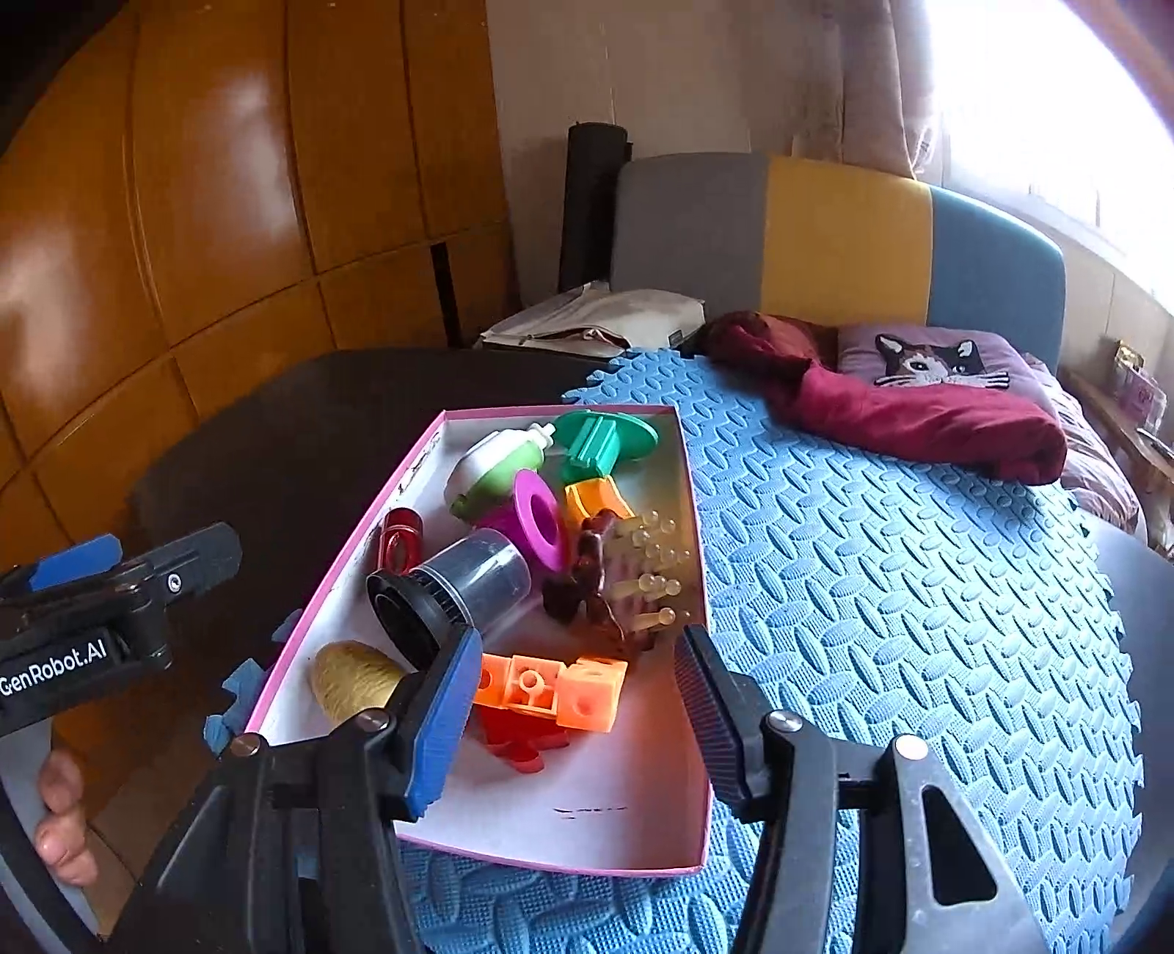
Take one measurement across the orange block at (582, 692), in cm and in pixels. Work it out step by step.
Actual span ≈ 2.2 cm
Edge pixels: (557, 688), (619, 698)
Apparent span = √((619 − 557)² + (698 − 688)²) = 63 px
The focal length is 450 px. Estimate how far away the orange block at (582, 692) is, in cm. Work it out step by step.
Distance from the camera = focal length × actual span ÷ apparent span = 450 × 2.2 ÷ 63 = 15.7 cm
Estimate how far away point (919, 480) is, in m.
0.290
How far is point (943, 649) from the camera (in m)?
0.177
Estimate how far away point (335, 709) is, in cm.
15.0
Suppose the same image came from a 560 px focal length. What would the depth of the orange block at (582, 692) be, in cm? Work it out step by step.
Distance from the camera = focal length × actual span ÷ apparent span = 560 × 2.2 ÷ 63 = 19.6 cm
